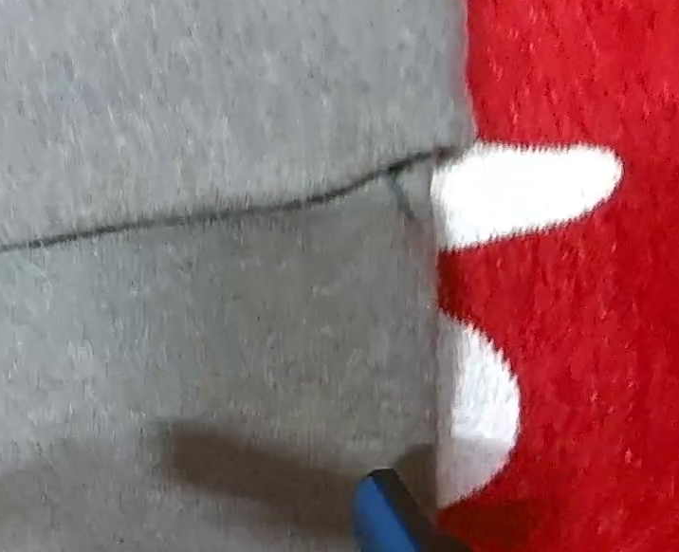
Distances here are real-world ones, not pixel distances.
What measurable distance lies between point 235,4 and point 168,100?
0.097 feet

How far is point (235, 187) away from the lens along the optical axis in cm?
12.6

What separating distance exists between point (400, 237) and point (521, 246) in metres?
0.031

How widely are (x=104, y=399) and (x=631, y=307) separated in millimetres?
132

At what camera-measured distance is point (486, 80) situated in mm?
136

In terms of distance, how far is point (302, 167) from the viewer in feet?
0.407

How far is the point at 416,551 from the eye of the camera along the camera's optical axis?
88 mm

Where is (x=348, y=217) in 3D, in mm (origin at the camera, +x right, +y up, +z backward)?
(2, 12, -126)

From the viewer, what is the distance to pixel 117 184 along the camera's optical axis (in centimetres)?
12.8

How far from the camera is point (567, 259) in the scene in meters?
0.132

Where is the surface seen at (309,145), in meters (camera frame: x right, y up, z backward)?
(-0.006, 0.028, -0.124)

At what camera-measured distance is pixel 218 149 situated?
0.418ft

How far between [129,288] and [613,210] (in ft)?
0.394

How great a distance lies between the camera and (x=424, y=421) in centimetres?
12.2

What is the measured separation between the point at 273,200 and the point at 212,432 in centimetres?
5.5

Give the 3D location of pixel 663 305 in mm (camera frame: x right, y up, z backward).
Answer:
(82, -5, -129)

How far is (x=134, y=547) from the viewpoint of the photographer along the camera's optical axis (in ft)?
0.433

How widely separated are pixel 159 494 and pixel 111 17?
0.123m
